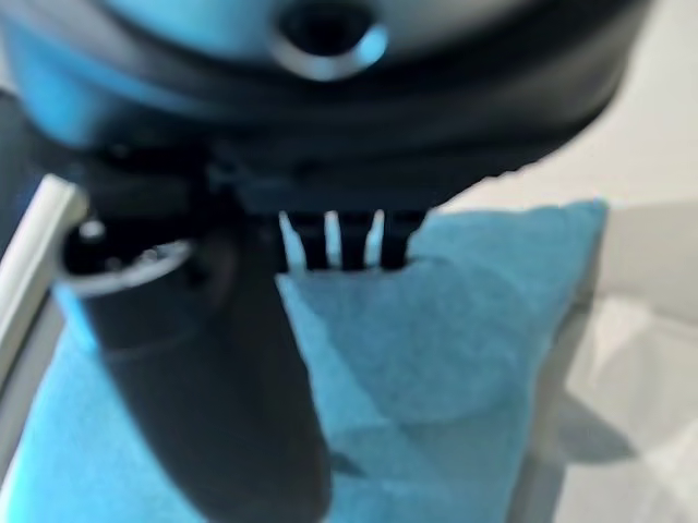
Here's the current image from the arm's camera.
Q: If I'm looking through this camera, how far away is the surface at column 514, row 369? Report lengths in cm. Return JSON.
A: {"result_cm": 13.7}
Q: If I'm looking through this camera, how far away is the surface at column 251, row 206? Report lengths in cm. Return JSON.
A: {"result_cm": 6.2}
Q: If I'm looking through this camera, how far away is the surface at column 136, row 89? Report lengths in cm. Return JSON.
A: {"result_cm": 4.2}
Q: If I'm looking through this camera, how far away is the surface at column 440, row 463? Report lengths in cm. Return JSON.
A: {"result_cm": 12.6}
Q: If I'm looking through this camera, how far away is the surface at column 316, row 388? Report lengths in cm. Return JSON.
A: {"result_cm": 12.2}
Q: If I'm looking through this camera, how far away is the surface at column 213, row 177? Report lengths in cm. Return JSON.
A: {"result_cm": 5.5}
